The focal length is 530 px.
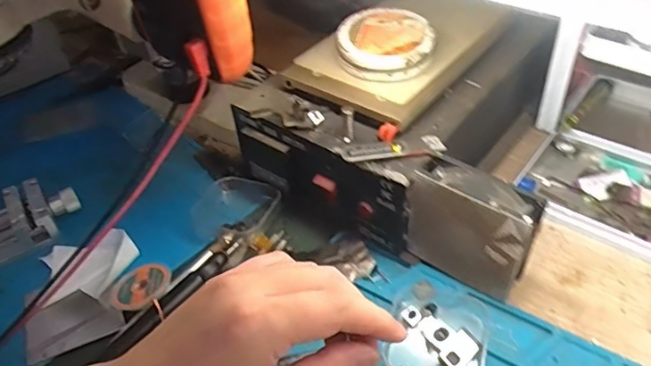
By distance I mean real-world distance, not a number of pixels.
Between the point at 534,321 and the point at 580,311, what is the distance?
4.1 cm

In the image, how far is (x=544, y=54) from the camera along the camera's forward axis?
0.462 m

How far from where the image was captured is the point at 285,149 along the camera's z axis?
0.409 meters

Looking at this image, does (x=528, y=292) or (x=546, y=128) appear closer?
(x=528, y=292)

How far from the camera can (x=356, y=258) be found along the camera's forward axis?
1.326 feet

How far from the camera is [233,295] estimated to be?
0.238 metres

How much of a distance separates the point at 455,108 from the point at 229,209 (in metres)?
0.210

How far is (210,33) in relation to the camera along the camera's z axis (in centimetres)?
32.6

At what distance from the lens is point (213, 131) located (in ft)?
1.716

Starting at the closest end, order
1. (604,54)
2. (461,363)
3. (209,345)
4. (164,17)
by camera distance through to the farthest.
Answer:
(209,345)
(461,363)
(164,17)
(604,54)

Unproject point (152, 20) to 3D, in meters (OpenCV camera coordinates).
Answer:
(-0.122, -0.114, 0.372)

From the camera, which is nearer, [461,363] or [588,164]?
[461,363]

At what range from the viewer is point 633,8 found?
1.373ft

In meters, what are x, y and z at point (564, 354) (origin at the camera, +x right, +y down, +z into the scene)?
(0.152, 0.109, 0.337)

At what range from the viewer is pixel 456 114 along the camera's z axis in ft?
1.305

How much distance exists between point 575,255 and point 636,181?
95 mm

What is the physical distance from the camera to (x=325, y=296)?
0.814ft

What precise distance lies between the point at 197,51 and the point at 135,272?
17.9 cm

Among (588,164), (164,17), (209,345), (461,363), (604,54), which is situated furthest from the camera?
(588,164)

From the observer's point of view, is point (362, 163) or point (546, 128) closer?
point (362, 163)

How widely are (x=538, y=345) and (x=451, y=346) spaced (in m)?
0.057

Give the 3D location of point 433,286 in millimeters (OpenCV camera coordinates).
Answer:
(77, 74, 379)

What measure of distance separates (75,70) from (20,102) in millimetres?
76
